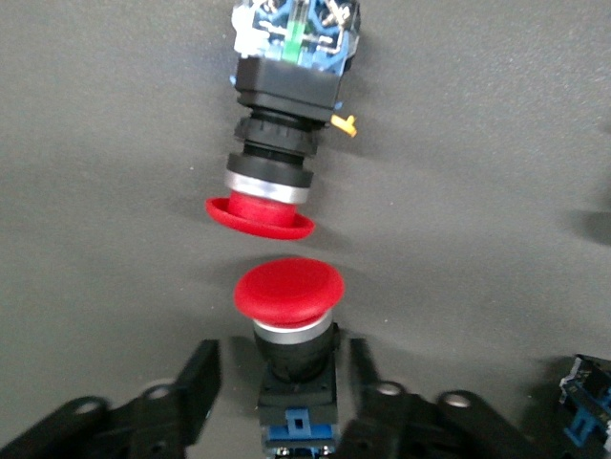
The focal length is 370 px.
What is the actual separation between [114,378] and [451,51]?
0.20 metres

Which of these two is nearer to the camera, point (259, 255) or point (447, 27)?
point (447, 27)

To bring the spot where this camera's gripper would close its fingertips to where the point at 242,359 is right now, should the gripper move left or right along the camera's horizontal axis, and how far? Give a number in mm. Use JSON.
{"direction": "left", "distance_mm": 20}

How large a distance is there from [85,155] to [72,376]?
0.355ft

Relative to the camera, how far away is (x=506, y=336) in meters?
0.16

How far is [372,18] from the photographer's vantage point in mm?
130

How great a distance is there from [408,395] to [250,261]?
0.264 ft

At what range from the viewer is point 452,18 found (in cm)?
12.8

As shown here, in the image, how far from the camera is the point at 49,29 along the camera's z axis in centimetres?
13.6

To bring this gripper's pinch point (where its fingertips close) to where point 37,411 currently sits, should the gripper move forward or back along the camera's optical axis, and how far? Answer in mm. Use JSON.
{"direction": "forward", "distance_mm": 21}

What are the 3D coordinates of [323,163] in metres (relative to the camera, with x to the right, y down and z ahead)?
(0.006, -0.027, 0.145)

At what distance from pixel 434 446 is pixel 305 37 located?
0.403 feet

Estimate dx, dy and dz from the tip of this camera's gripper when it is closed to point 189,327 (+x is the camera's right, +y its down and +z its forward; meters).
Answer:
(-0.044, -0.020, 0.004)

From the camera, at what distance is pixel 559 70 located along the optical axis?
0.430ft

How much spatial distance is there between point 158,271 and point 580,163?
0.18 m

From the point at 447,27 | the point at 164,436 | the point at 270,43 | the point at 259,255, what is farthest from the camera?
the point at 259,255

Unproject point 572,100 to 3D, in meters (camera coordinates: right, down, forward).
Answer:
(0.096, -0.048, 0.134)

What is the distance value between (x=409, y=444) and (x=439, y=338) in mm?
66

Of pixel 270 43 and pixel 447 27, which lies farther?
pixel 447 27

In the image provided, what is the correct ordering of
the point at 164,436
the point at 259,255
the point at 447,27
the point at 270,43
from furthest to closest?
the point at 259,255, the point at 447,27, the point at 270,43, the point at 164,436

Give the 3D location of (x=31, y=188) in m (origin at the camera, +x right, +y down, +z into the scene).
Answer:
(-0.116, -0.019, 0.154)

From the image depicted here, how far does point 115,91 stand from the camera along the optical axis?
14.1 centimetres

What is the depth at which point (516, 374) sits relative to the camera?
0.17 meters

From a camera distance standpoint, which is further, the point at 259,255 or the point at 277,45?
the point at 259,255

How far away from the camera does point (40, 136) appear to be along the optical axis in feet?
0.48

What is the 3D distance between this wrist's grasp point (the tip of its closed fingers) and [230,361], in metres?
0.03

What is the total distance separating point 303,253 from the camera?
15.5 centimetres
